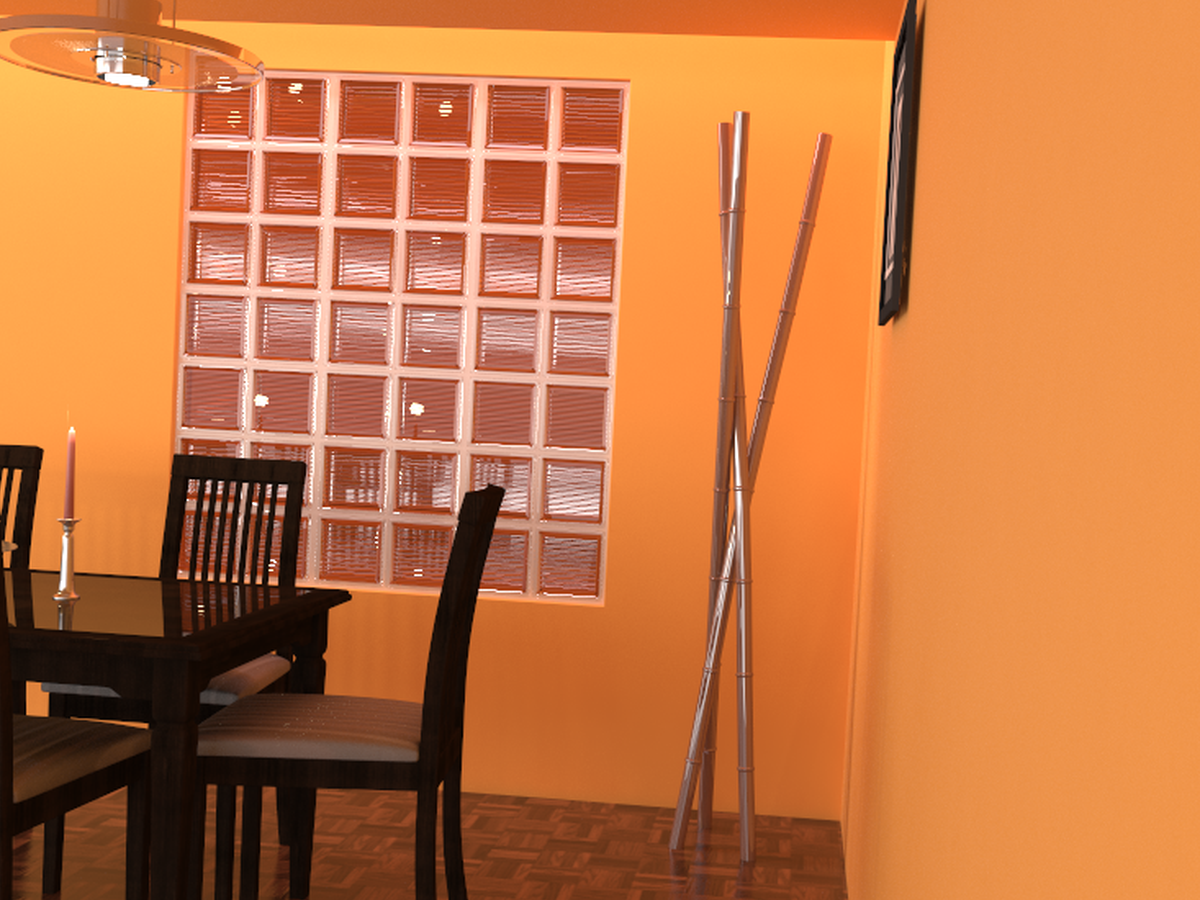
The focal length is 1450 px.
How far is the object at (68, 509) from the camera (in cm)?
244.2
